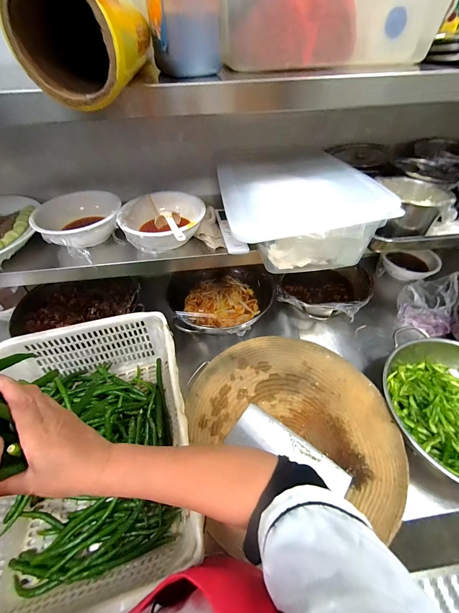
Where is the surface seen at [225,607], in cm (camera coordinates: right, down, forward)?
(-0.3, 24.4, 20.7)

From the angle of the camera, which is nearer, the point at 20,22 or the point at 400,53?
the point at 20,22

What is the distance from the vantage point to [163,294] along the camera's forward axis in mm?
844

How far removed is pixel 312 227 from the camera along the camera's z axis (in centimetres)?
44.8

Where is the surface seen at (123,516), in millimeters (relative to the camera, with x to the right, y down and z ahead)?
(-215, 427, 520)

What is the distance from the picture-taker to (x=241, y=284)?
3.121ft

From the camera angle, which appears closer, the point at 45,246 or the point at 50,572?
the point at 50,572

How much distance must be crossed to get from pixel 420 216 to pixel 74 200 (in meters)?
0.79

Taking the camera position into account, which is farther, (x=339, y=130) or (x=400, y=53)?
(x=339, y=130)

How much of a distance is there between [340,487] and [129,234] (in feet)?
2.13

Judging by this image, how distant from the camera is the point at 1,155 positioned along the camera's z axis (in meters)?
0.76

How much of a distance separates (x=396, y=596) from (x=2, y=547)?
2.247 ft

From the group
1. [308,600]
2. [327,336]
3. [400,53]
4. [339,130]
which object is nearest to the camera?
[308,600]

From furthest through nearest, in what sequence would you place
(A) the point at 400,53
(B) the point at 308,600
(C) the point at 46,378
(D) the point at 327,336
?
(D) the point at 327,336 > (A) the point at 400,53 > (C) the point at 46,378 > (B) the point at 308,600

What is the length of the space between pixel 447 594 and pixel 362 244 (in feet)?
4.88

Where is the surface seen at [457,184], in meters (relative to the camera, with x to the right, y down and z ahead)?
(0.515, -0.274, 0.576)

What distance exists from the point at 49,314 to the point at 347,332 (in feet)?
3.16

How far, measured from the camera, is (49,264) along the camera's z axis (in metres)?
0.67

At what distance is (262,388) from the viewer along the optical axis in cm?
61.9

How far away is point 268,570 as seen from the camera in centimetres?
21.7

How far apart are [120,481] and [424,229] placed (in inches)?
27.41

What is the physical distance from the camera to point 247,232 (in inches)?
17.77

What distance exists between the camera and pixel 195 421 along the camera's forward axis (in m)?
0.57
